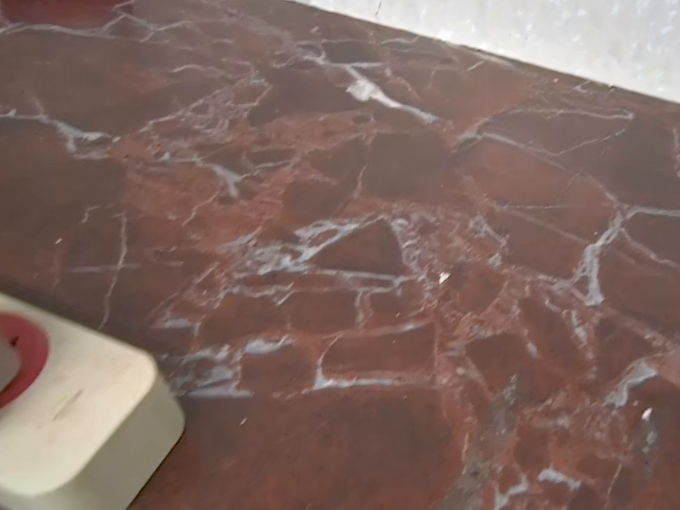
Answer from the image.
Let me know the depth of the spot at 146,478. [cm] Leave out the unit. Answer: 16.7
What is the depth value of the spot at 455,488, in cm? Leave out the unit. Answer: 15.9
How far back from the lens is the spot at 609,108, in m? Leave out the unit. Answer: 0.343
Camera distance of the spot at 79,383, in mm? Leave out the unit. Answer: 163
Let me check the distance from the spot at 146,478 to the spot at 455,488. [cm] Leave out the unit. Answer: 9.8
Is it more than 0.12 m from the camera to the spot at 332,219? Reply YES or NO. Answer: YES
